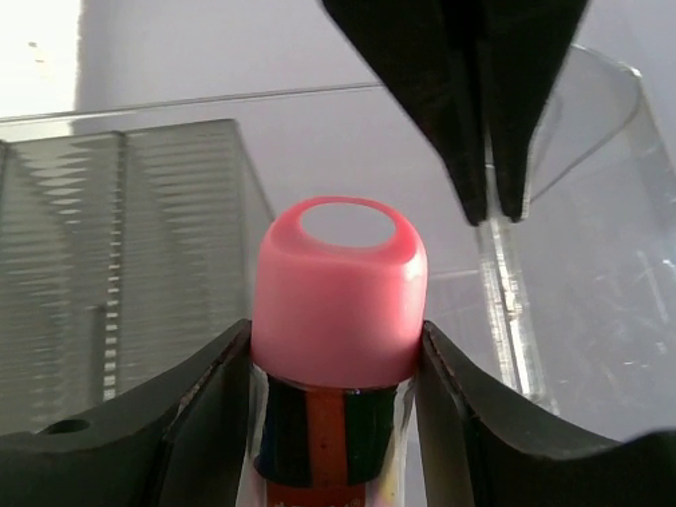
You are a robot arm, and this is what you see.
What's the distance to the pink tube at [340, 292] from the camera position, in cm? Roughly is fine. Maybe 11 cm.
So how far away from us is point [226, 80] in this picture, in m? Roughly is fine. I'd say 0.49 m.
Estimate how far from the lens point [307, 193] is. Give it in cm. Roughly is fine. I'd say 45 cm.
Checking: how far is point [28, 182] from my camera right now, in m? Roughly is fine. Around 0.21 m.
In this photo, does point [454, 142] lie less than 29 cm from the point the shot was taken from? Yep
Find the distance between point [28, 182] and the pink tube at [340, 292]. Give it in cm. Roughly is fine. It's about 17 cm.
